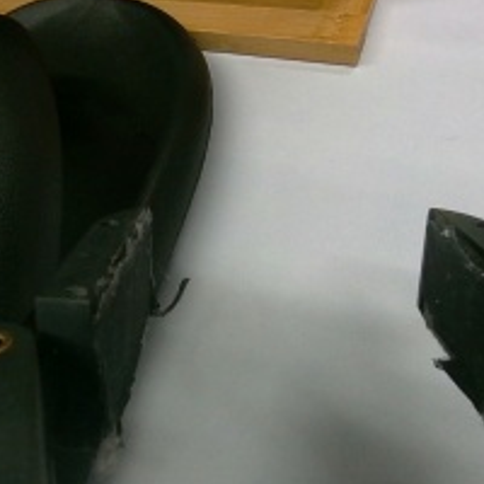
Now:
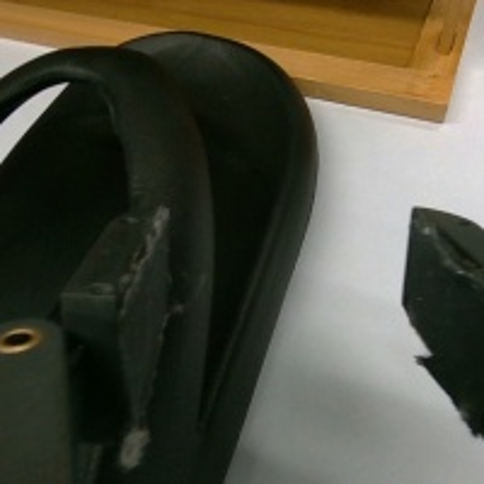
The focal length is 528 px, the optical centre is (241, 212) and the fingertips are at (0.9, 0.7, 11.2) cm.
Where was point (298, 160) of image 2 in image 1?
[187, 120]
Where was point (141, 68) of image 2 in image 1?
out of view
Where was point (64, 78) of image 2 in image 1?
out of view
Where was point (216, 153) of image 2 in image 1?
[101, 119]
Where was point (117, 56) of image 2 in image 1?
out of view
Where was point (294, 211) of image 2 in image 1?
[178, 175]
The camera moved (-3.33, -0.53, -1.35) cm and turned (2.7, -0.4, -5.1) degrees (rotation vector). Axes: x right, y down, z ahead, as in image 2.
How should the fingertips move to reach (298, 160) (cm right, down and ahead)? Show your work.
In image 1: (187, 120)
Lens distortion: small
Corrected for the turn = (187, 120) rotated by (-2.7, 0.4, 5.1) degrees = (198, 141)
Shift in x = 198 − 298 = -100 px
Pixels from centre = 198 − 241 = -43 px
Depth = (focal length × move right − pixels from centre × move ahead) / shift = (528 × (-3.33) − (-43) × (-1.35)) / (-100) = (-1758.24 − 58.05) / (-100) = -1816.29 / (-100) = 18.2 cm
Right of the camera = (x − centre x) × depth / focal length = (298 − 241) × 18.2 / 528 = 2.0 cm
Down from the camera = (y − centre y) × depth / focal length = (160 − 212) × 18.2 / 528 = -1.8 cm
From the fingertips = (right, down, depth) − fingertips = (2.0, -1.8, 18.2) − (0.9, 0.7, 11.2) = (1.1, -2.5, 7.0) cm
Between the fingers? no
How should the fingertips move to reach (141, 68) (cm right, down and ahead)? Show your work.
In image 1: out of view, so can't triangulate
Depth ≈ 15.6 cm
Right of the camera = (x − centre x) × depth / focal length = (141 − 241) × 15.6 / 528 = -3.0 cm
Down from the camera = (y − centre y) × depth / focal length = (68 − 212) × 15.6 / 528 = -4.3 cm
From the fingertips = (right, down, depth) − fingertips = (-3.0, -4.3, 15.6) − (0.9, 0.7, 11.2) = (-3.9, -5.0, 4.4) cm
Between the fingers? no
